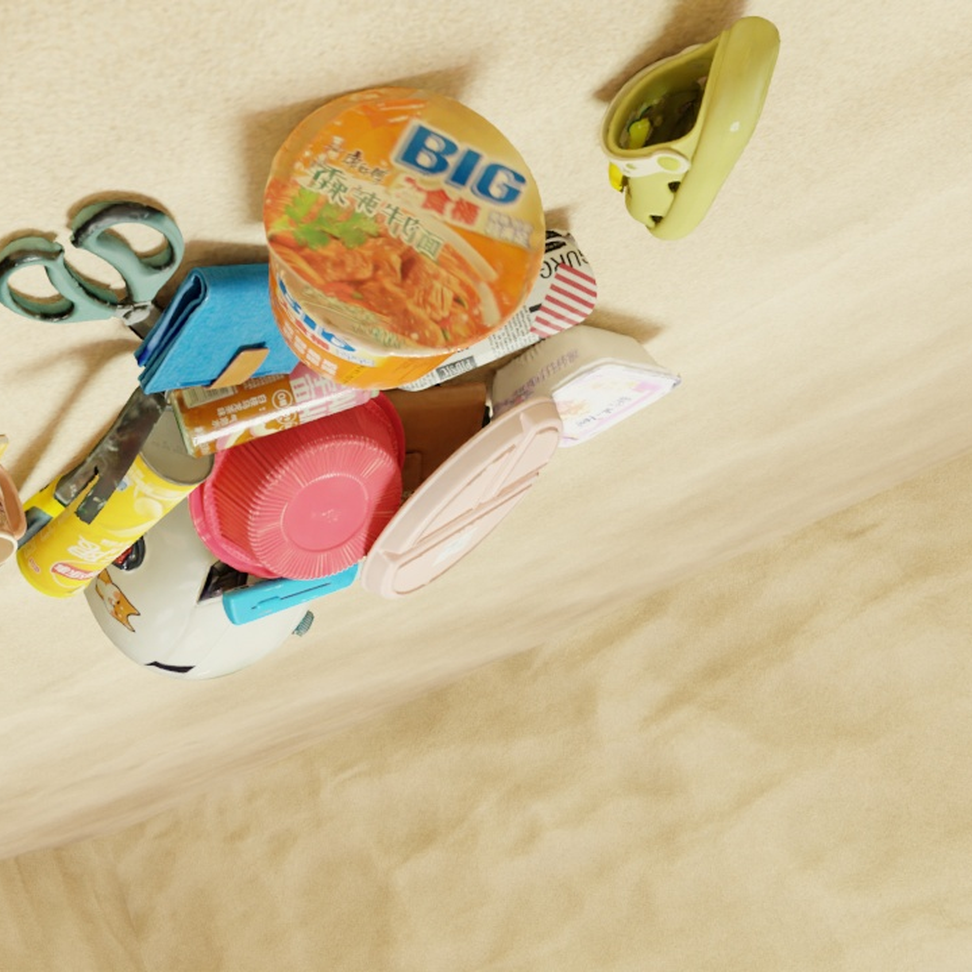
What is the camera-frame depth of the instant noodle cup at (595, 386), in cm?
113.2
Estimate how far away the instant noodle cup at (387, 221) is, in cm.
69.1
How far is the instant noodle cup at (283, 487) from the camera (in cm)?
99.7
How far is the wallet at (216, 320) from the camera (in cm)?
80.3
